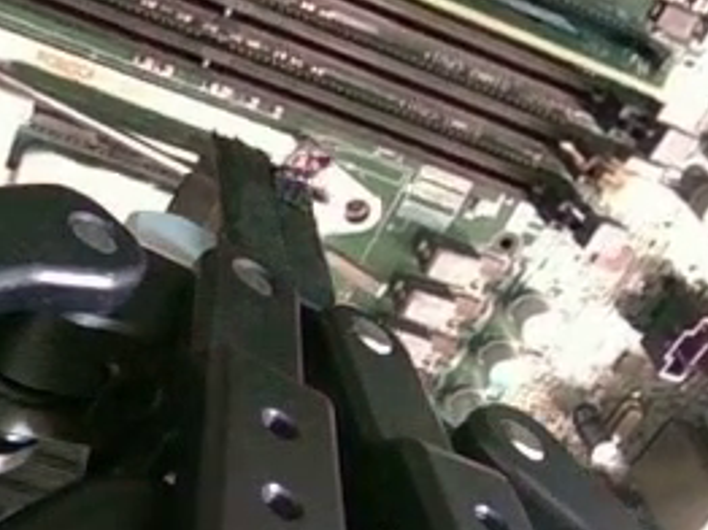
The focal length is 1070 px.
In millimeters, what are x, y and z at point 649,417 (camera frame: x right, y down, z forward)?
(65, 35, 256)

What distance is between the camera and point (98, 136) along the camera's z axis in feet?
0.650

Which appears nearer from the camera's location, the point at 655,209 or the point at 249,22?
the point at 249,22

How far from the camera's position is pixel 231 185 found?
0.144 m

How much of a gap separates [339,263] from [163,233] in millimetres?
95

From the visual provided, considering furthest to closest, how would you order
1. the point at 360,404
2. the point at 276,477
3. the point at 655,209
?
the point at 655,209 > the point at 360,404 > the point at 276,477

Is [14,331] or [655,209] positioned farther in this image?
[655,209]

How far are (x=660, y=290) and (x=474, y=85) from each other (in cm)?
6.6

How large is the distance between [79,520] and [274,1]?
0.431 ft

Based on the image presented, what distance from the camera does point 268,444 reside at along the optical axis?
88 mm

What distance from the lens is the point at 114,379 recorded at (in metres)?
0.109

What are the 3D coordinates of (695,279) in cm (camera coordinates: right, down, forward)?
(7.0, 0.3, 23.8)

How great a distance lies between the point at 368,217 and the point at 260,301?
0.341 ft

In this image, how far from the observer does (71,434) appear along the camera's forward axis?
107mm

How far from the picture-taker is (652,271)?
23.6 centimetres

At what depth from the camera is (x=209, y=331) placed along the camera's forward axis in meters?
0.104

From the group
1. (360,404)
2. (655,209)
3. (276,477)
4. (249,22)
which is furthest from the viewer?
(655,209)

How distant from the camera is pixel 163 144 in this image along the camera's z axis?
20.0cm

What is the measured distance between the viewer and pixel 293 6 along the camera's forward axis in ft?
0.633

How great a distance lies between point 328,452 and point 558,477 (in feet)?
0.116

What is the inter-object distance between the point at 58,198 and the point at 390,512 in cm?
4.7

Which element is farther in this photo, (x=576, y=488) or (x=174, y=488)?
(x=576, y=488)

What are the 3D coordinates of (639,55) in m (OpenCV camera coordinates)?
(0.048, -0.036, 0.194)
